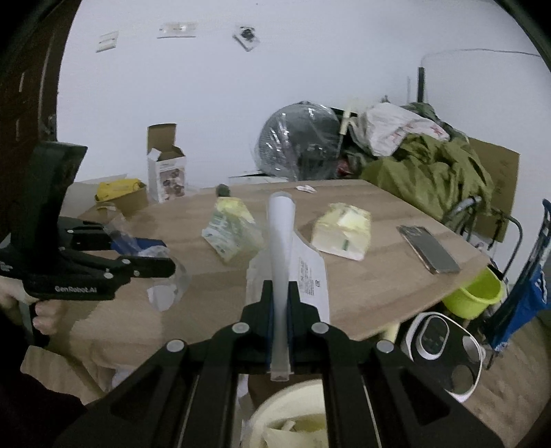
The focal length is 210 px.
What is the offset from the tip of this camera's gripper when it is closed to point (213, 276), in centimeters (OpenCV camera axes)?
(-9.5, 3.1, 16.0)

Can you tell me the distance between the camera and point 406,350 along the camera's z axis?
519mm

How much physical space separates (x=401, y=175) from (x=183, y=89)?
89.1 cm

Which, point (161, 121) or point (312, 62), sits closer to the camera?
point (161, 121)

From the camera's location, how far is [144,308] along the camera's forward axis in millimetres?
220

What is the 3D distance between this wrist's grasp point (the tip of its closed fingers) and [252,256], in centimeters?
21.4

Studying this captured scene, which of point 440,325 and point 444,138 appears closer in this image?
point 440,325

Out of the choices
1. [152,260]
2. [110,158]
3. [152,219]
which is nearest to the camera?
[152,260]

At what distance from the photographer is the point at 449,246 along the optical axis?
1.165 feet

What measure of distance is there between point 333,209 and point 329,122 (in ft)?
2.17

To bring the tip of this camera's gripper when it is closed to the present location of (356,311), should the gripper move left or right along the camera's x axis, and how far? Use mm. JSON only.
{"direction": "right", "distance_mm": 95}

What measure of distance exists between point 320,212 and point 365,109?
732mm

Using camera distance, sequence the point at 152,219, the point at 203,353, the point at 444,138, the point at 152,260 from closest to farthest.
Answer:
1. the point at 203,353
2. the point at 152,260
3. the point at 152,219
4. the point at 444,138

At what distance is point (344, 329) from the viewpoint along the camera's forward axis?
0.21 metres

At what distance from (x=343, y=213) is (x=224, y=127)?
702 mm

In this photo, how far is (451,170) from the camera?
1.783 feet

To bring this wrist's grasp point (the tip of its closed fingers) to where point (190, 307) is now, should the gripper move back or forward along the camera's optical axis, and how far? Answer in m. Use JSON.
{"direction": "forward", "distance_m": 0.105}

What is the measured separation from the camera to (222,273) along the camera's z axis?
297 mm

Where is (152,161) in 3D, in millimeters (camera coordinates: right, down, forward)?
(-341, -184, 475)

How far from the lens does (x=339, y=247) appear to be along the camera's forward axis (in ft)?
1.08

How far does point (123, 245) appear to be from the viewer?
6.41 inches

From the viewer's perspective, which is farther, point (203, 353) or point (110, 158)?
point (110, 158)

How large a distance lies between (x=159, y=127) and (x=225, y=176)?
17.97 inches

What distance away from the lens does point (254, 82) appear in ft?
2.48

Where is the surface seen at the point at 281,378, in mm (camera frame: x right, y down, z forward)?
(2, 84, 97)

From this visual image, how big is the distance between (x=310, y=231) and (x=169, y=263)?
294 mm

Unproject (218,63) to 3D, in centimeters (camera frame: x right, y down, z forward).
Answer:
(-24.9, -68.3, 64.2)
